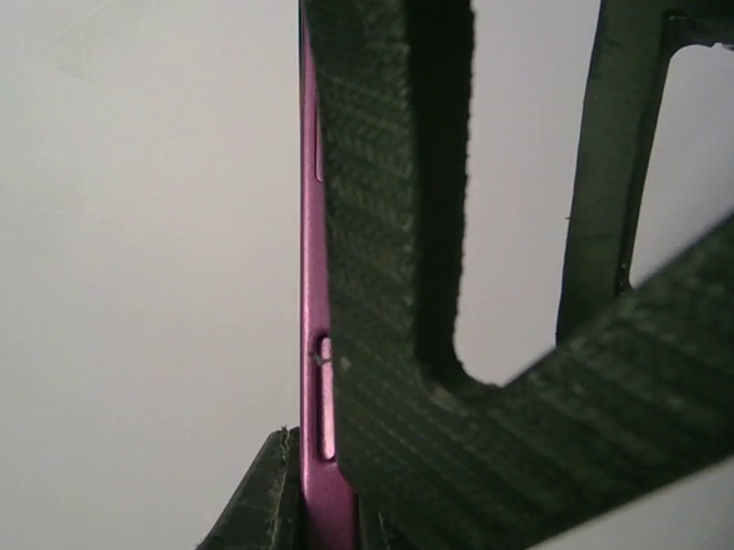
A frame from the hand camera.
**Question:** Is the surface at column 9, row 281 out past 20 cm from the camera?
A: Yes
B: No
**Answer:** A

**Question:** Has the surface at column 84, row 479 got more than 30 cm of space between it and the camera?
A: No
B: Yes
**Answer:** B

**Question:** Estimate how far from the lens the surface at column 490, row 53 is.
A: 43.1 cm
B: 84.6 cm
**Answer:** A

**Question:** i need the depth for the surface at column 652, row 19
A: 45.0 cm
B: 98.3 cm
C: 9.4 cm
D: 20.6 cm
**Answer:** C

**Question:** How far into the scene is the surface at column 707, row 209, counting from the camera?
A: 156.6 cm
B: 43.5 cm
C: 82.5 cm
D: 297.0 cm
**Answer:** B

**Question:** Range to the surface at column 86, row 121?
A: 47.9 cm
B: 85.9 cm
**Answer:** A

